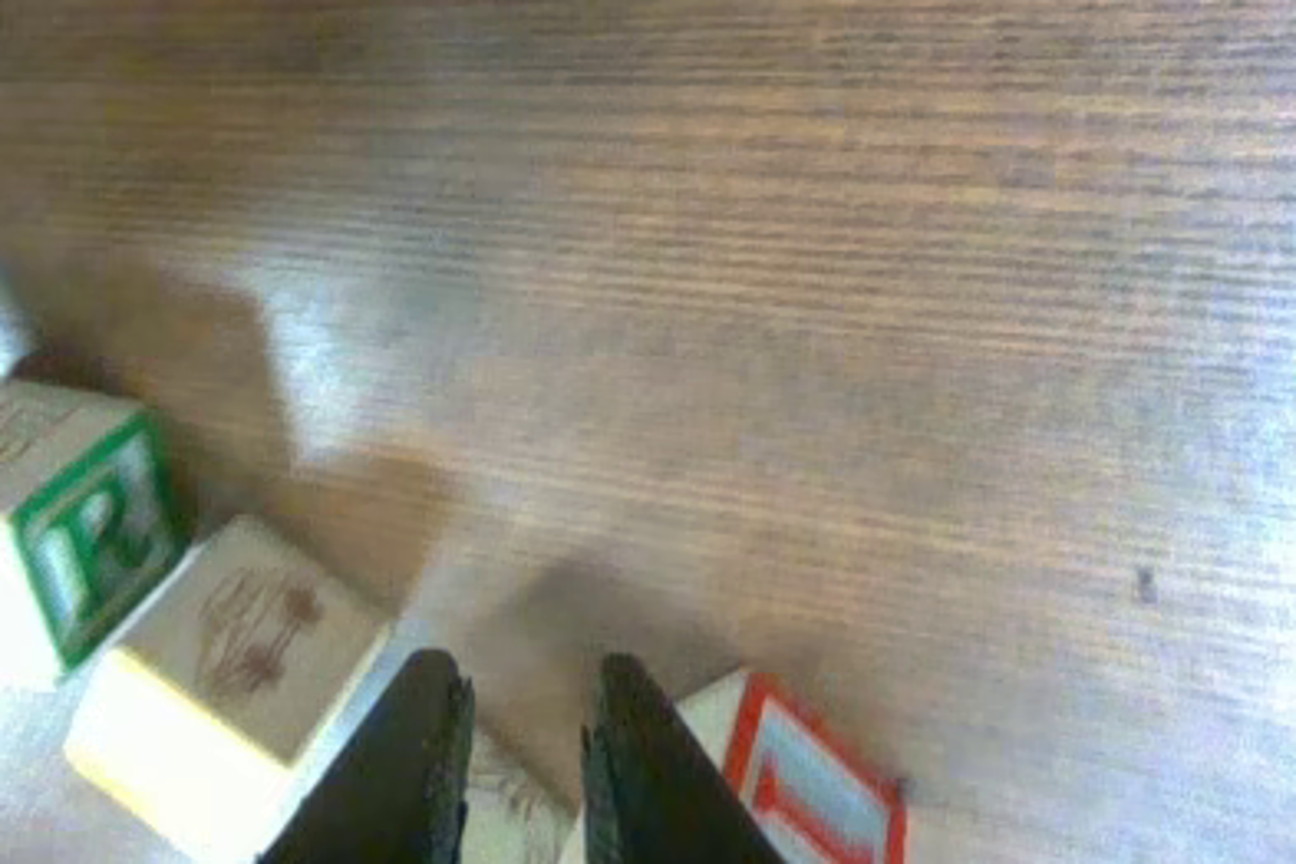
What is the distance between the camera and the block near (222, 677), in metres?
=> 0.147 m, roughly.
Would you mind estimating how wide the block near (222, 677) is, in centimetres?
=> My estimate is 3.0 cm.
